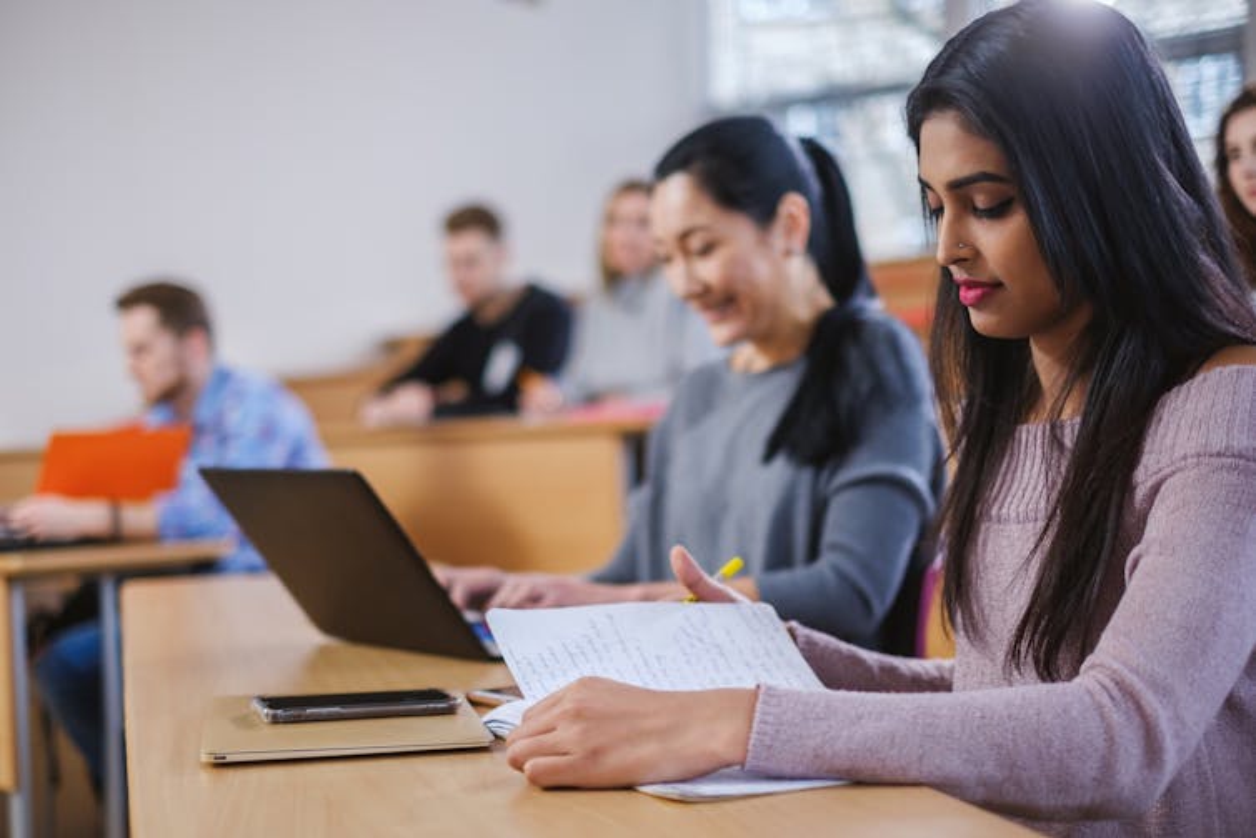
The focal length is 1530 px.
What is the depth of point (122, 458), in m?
2.912
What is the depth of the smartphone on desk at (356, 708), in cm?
107.3
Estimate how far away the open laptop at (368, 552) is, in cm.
141.8
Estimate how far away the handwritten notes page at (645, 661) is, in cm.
104.4
